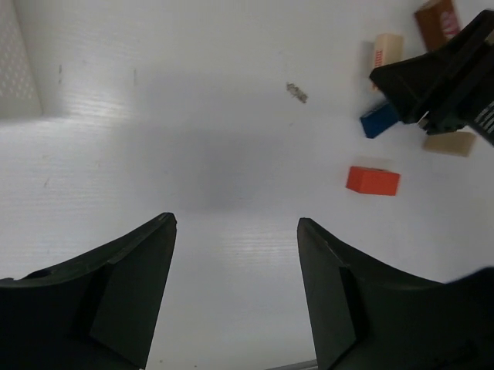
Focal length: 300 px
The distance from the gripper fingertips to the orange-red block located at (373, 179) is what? 28.2 cm
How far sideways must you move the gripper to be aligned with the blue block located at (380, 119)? right by 17.1 cm
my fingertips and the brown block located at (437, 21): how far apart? 37.9 cm
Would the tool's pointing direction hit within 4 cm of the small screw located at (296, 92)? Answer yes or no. no
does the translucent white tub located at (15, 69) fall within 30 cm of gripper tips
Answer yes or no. yes
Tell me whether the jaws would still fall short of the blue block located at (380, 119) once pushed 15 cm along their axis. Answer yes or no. yes
